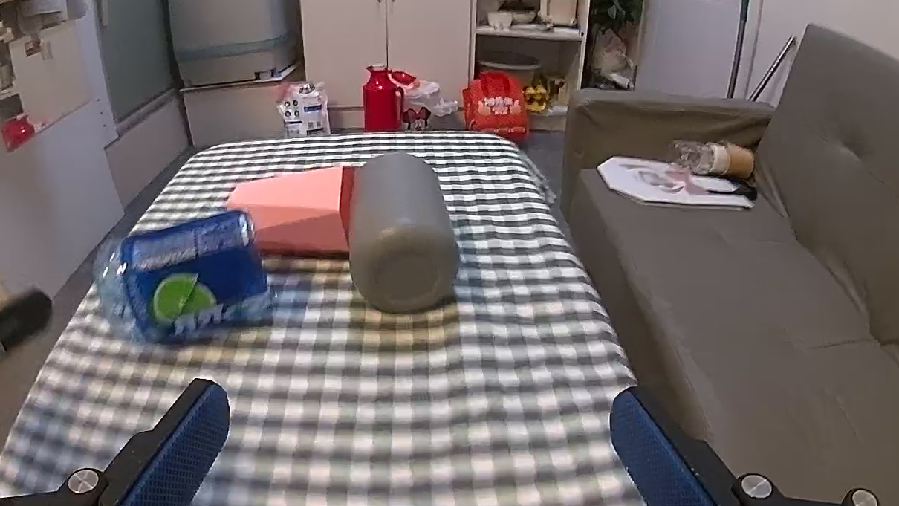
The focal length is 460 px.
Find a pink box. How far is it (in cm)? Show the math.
Position in the image: (296, 210)
Edges: (289, 172), (289, 254)
Span in the image = 254 − 172 = 82 px
Actual span ≈ 6.2 cm
Distance = focal length × actual span / span in the image = 460 × 6.2 / 82 = 34.8 cm
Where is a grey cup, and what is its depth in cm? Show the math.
Position in the image: (401, 233)
Edges: (348, 234), (453, 231)
Span in the image = √((453 − 348)² + (234 − 231)²) = 105 px
Actual span ≈ 6.6 cm
Distance = focal length × actual span / span in the image = 460 × 6.6 / 105 = 28.9 cm
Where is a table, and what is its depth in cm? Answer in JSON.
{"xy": [349, 495], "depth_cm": 19.5}
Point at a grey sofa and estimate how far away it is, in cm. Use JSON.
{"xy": [793, 287], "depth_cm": 61.4}
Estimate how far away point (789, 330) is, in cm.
53.5
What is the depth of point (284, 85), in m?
1.755
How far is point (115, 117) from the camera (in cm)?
137.0
